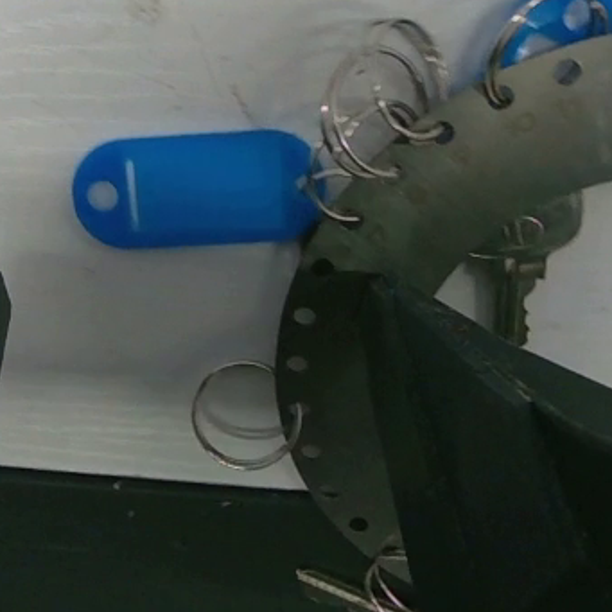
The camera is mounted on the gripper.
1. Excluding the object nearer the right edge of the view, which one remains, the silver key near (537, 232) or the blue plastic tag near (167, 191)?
the blue plastic tag
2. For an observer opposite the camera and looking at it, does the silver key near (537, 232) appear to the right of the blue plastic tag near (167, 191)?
no
